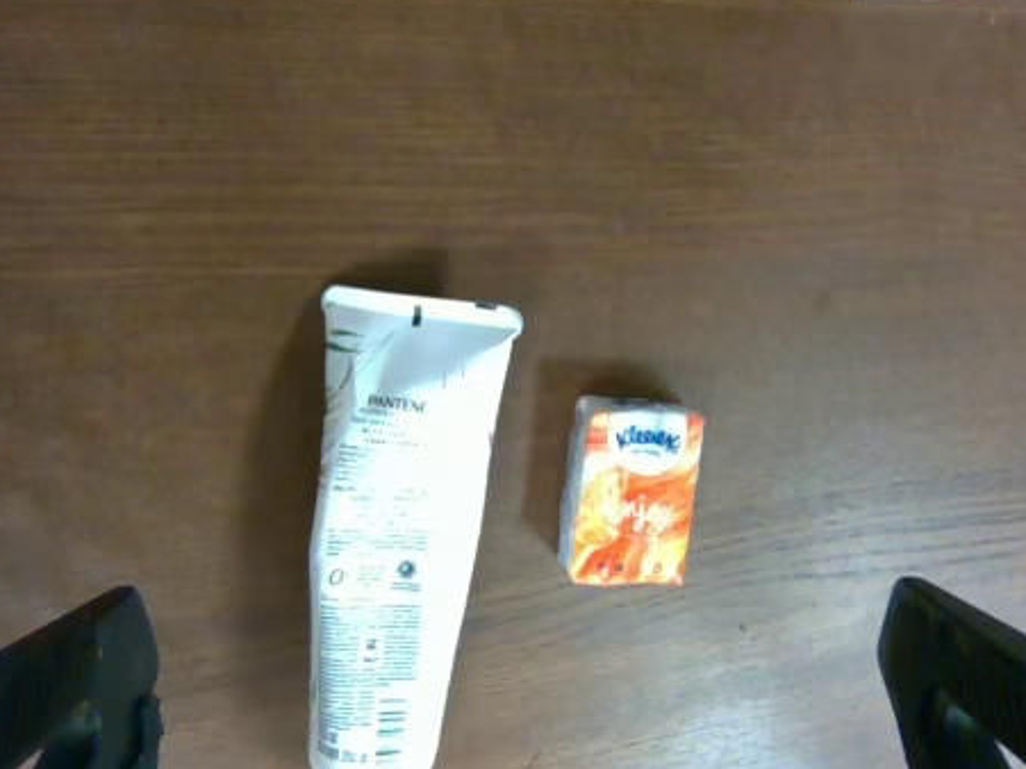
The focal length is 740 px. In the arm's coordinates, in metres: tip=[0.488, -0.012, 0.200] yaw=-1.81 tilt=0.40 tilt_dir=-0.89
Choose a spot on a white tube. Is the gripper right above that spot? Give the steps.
White tube: pixel (417, 351)
Where the gripper would land: (395, 389)
Gap right in the image ≈ 0.008 m
Gap up in the image ≈ 0.012 m
Image right, in the arm's axes = (cos(yaw), sin(yaw)) = (cos(-1.81), sin(-1.81)) = (-0.237, -0.972)
Image up, in the arm's axes = (-sin(yaw), cos(yaw)) = (0.972, -0.237)
Move = gap right * image right + gap up * image up = 0.008 * (-0.237, -0.972) + 0.012 * (0.972, -0.237) = (0.010, -0.011) m
Target = tip + move = (0.488, -0.012) + (0.010, -0.011) = (0.498, -0.023) m
Distance to move = sqrt(0.010^2 + (-0.011)^2) = 0.015 m
Lined up (within 0.02 m)? 0.015 < 0.02, so yes
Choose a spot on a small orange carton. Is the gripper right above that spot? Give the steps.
Small orange carton: pixel (635, 437)
Where the gripper would land: (395, 389)
Gap right in the image ≈ 0.096 m
Gap up in the image ≈ -0.025 m
Image right, in the arm's axes = (cos(yaw), sin(yaw)) = (cos(-1.81), sin(-1.81)) = (-0.237, -0.972)
Image up, in the arm's axes = (-sin(yaw), cos(yaw)) = (0.972, -0.237)
Move = gap right * image right + gap up * image up = 0.096 * (-0.237, -0.972) + (-0.025) * (0.972, -0.237) = (-0.047, -0.087) m
Target = tip + move = (0.488, -0.012) + (-0.047, -0.087) = (0.441, -0.099) m
Distance to move = sqrt((-0.047)^2 + (-0.087)^2) = 0.099 m
Lined up (within 0.02 m)? 0.099 >= 0.02, so no
